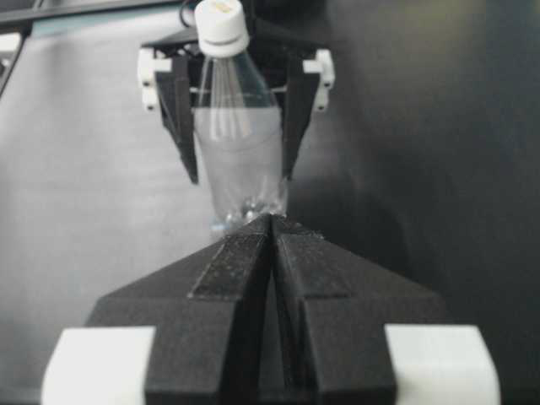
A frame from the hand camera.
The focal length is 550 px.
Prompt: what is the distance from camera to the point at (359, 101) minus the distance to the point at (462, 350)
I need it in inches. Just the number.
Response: 20.2

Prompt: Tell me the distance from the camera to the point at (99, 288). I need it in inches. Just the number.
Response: 17.9

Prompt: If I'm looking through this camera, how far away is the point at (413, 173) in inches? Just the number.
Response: 19.9

